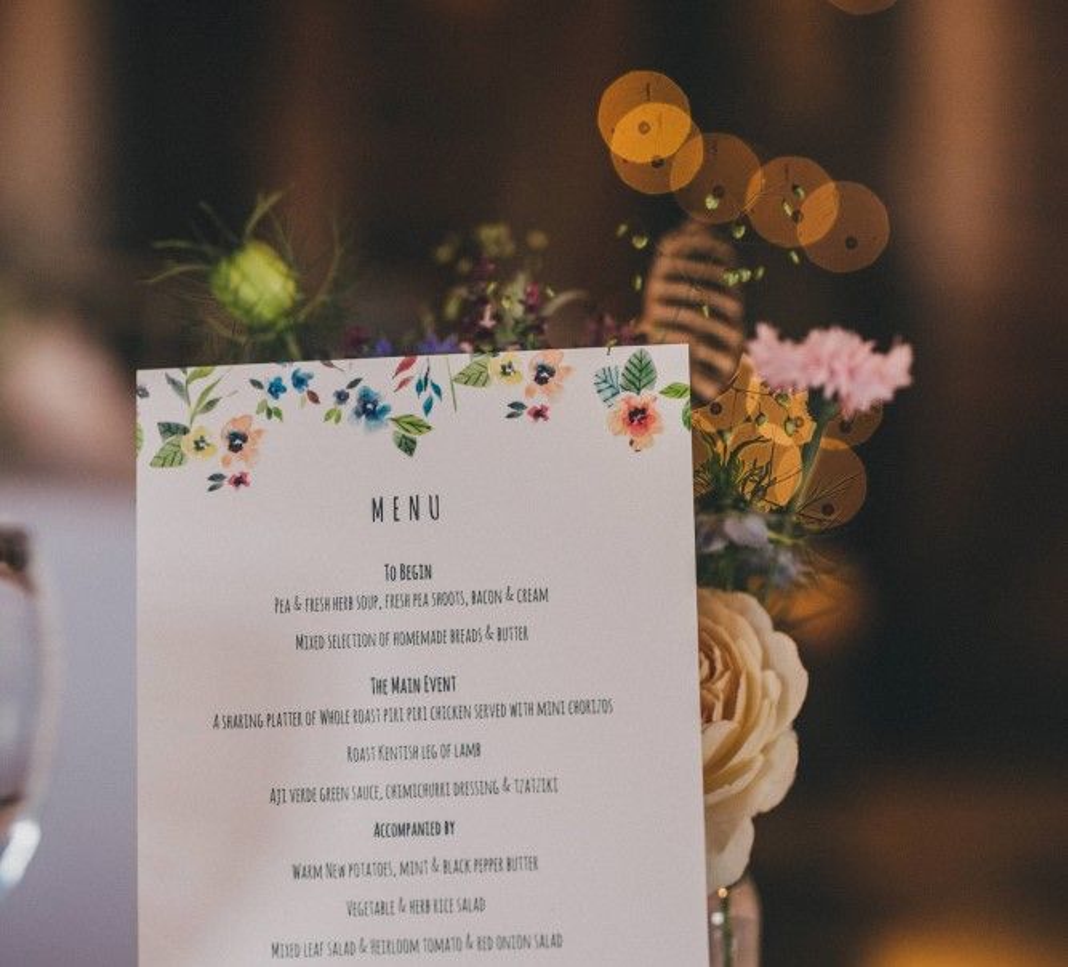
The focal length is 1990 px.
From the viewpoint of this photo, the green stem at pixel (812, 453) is 56 centimetres away.
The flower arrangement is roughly 20 centimetres across.
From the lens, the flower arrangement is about 56 centimetres away.
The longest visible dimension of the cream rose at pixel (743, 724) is 8 centimetres.
